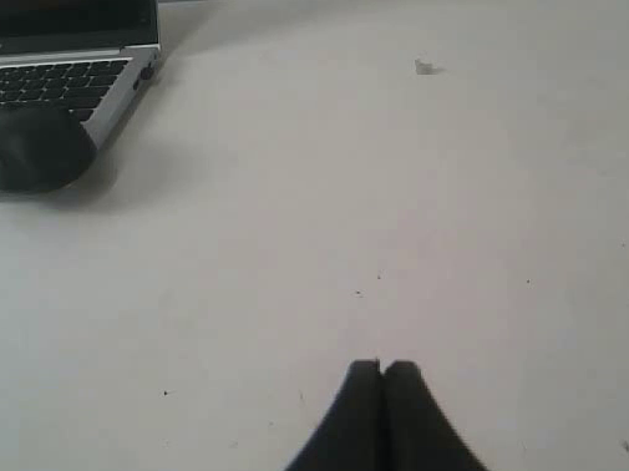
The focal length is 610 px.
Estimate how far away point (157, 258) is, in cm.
35.1
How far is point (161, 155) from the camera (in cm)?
43.9
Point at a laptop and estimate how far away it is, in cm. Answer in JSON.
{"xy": [69, 38], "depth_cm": 53.4}
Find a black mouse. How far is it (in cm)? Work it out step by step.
Pixel: (41, 150)
Opposite edges: (35, 109), (40, 191)
Apparent size = sqrt((40 - 35)**2 + (191 - 109)**2) = 82 px
Physical size ~ 4.8 cm
Distance from the camera = focal length * physical size / apparent size = 610 * 4.8 / 82 = 35.7 cm
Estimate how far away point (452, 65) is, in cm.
53.2
